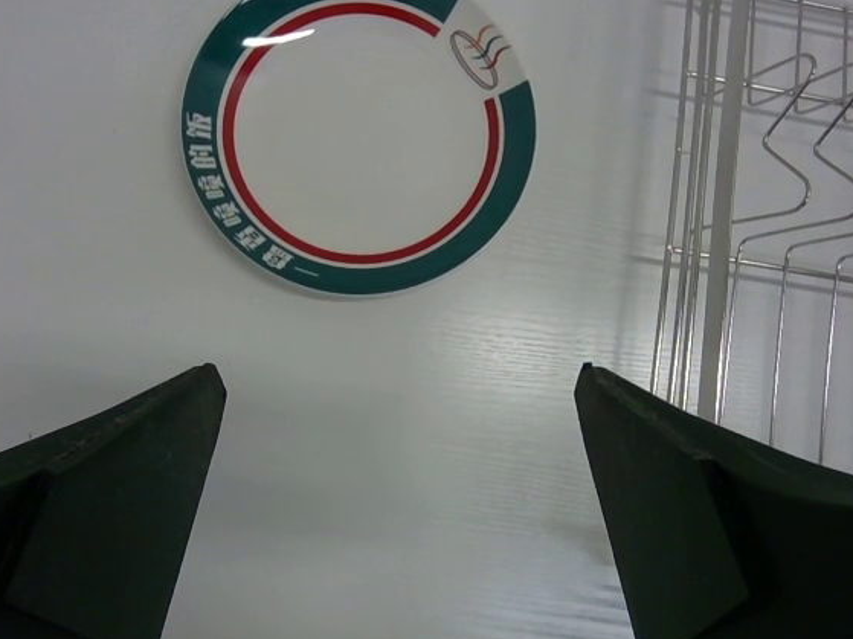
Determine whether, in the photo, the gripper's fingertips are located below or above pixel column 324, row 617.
Above.

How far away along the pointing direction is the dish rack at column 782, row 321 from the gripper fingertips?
141 mm.

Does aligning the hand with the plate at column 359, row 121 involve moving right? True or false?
False.

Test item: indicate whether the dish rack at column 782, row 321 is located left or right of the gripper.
Right.

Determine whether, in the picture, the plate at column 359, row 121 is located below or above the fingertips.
Above.

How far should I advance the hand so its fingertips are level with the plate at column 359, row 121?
226 mm.

